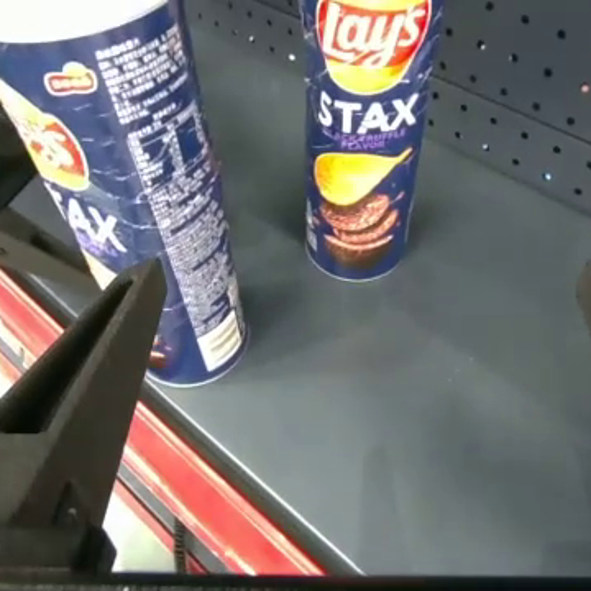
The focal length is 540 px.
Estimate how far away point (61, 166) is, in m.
0.17
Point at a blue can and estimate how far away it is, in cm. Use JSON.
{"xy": [371, 38], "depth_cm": 20.8}
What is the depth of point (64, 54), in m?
0.14
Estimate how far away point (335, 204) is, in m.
0.29
